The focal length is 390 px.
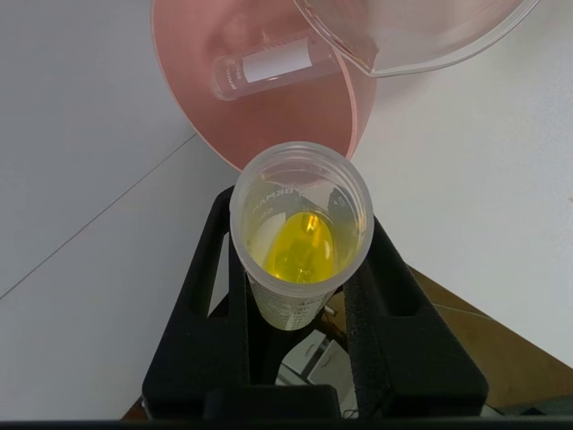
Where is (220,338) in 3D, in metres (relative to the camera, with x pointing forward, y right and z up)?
(0.074, -0.013, -0.024)

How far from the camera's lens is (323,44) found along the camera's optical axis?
214mm

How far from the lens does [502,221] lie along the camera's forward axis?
28.1 cm

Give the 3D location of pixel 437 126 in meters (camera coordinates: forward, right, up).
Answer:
(0.261, 0.099, 0.058)

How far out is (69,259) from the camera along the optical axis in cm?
37.5

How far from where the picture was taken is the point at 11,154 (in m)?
0.268

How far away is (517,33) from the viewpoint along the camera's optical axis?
0.651 ft

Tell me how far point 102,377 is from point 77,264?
22.8cm

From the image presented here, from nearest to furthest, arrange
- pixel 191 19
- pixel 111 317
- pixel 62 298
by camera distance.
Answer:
1. pixel 191 19
2. pixel 62 298
3. pixel 111 317

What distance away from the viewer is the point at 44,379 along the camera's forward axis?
0.419 meters

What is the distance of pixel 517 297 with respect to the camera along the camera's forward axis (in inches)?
12.69

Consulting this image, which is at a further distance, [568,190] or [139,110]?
[139,110]

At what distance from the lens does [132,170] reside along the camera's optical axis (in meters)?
0.391

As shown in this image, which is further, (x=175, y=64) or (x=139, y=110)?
(x=139, y=110)

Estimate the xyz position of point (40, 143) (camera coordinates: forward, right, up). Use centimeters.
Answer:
(28.4, -19.1, 5.5)

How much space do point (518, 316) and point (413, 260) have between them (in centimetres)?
9.3

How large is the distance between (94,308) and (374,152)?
14.30 inches

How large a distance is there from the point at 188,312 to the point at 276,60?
0.191m

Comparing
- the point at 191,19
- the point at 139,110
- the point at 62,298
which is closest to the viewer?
the point at 191,19

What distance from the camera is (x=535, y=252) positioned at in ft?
0.927

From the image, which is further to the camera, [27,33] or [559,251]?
[559,251]

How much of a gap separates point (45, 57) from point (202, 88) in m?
0.109

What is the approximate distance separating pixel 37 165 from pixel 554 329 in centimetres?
43.4
